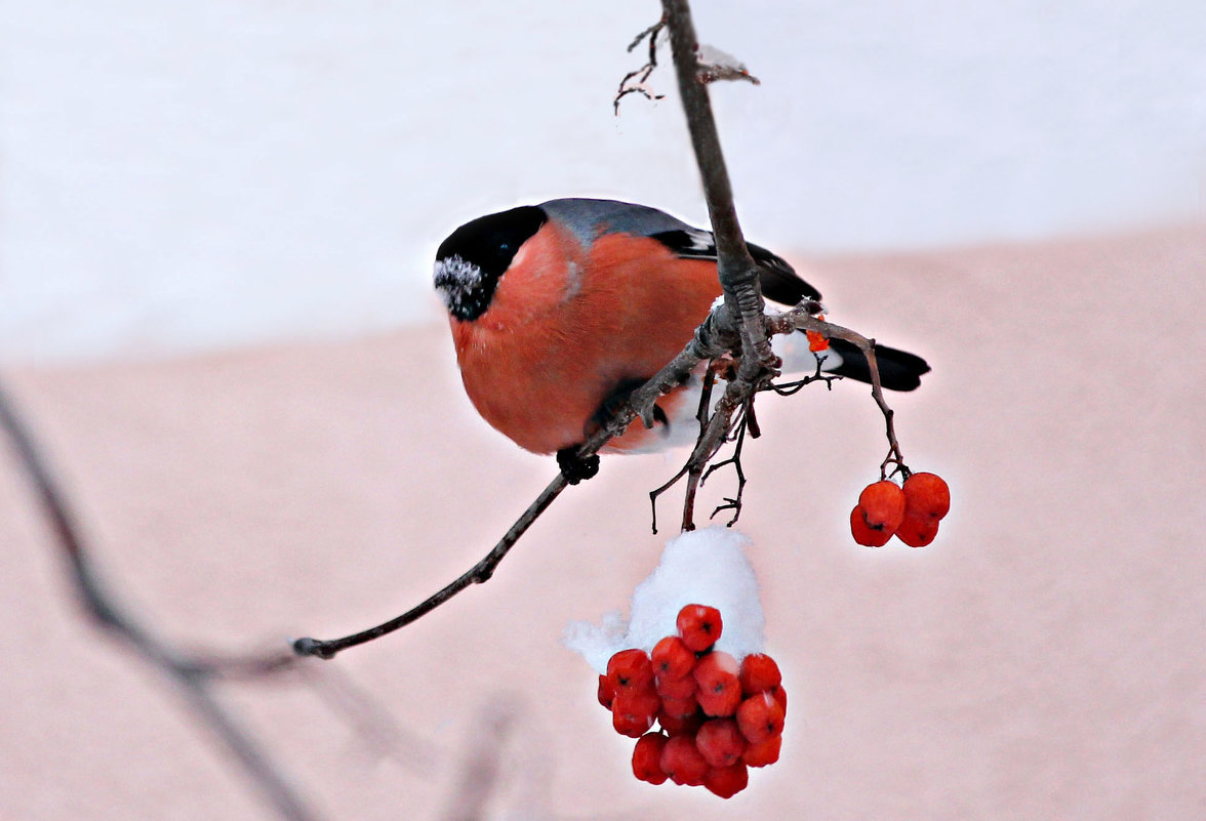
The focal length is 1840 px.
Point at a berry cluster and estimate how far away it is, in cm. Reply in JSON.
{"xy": [696, 708], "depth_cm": 47.9}
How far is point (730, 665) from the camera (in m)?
0.47
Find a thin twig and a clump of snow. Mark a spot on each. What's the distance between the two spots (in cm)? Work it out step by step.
Thin twig: pixel (872, 364), depth ≈ 49.0 cm
Clump of snow: pixel (682, 587), depth ≈ 49.2 cm
Gap in the image plane ≈ 7.8 cm
Depth gap = 49.2 − 49.0 = 0.2 cm
Distance = √(gap in the image plane² + depth gap²) = √(7.8² + 0.2²) = 7.8 cm
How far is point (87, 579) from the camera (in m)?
0.32
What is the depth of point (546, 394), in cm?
70.0
